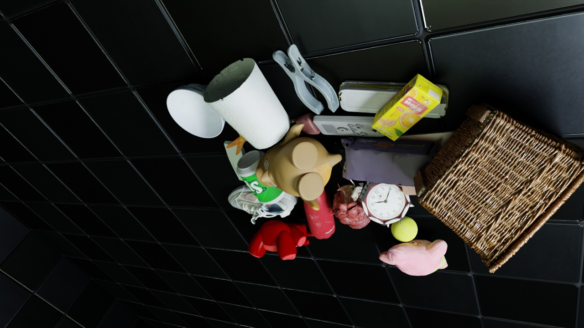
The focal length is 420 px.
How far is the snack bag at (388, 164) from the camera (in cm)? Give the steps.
Edges: (341, 143), (435, 149)
Actual size ≈ 20.1 cm
Size in the image = √((435 - 341)² + (149 - 143)²) = 94 px
Depth = focal length · actual size / size in the image = 420 · 20.1 / 94 = 89.8 cm
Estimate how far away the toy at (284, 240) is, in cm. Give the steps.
Edges: (252, 238), (309, 243)
Actual size ≈ 17.0 cm
Size in the image = √((309 - 252)² + (243 - 238)²) = 57 px
Depth = focal length · actual size / size in the image = 420 · 17.0 / 57 = 125.3 cm
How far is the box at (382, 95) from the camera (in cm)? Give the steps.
Edges: (338, 96), (448, 102)
Actual size ≈ 21.4 cm
Size in the image = √((448 - 338)² + (102 - 96)²) = 110 px
Depth = focal length · actual size / size in the image = 420 · 21.4 / 110 = 81.7 cm
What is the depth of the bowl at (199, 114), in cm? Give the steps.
Edges: (181, 86), (211, 138)
Actual size ≈ 14.2 cm
Size in the image = √((211 - 181)² + (138 - 86)²) = 60 px
Depth = focal length · actual size / size in the image = 420 · 14.2 / 60 = 99.4 cm
